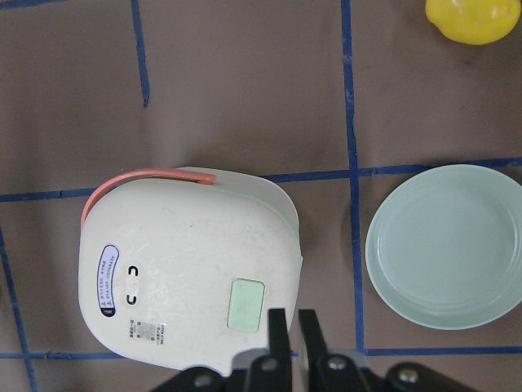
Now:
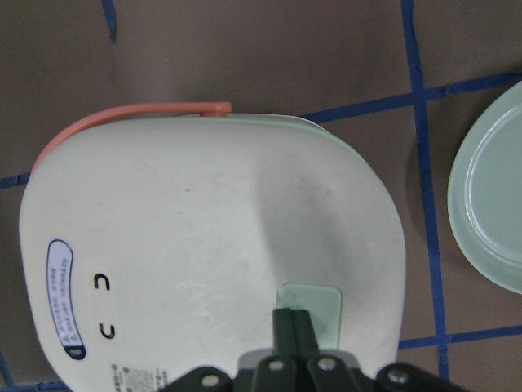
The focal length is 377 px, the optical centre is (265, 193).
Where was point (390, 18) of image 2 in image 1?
[337, 118]
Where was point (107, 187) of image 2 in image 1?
[137, 221]
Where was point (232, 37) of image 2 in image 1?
[228, 117]
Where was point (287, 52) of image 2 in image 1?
[265, 131]
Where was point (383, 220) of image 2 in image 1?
[290, 258]
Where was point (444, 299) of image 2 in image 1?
[363, 321]
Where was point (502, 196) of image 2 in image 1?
[406, 250]
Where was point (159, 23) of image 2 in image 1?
[179, 100]
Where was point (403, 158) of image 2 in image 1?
[340, 214]
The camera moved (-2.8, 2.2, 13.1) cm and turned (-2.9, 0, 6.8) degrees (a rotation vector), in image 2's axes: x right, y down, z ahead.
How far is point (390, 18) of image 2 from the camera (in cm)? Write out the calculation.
Match in image 1: (337, 118)
Lens distortion: small
Corrected for the turn = (337, 118) rotated by (2.9, 0, -6.8) degrees = (327, 90)
Shift in y = 90 - 18 = 72 px
Pixels from centre = 90 - 193 = -103 px
Depth = (focal length · move down - pixels from centre · move ahead) / shift = (377 · 2.2 - (-103) · 13.1) / 72 = (829.4 - (-1349.3)) / 72 = 2178.7 / 72 = 30.3 cm
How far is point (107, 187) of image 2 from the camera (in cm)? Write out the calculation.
Match in image 1: (137, 221)
Lens distortion: small
Corrected for the turn = (137, 221) rotated by (2.9, 0, -6.8) degrees = (141, 217)
Shift in x = 141 - 107 = 34 px
Pixels from centre = 141 - 265 = -124 px
Depth = (focal length · move right - pixels from centre · move ahead) / shift = (377 · (-2.8) - (-124) · 13.1) / 34 = (-1055.6 - (-1624.4)) / 34 = 568.8 / 34 = 16.7 cm
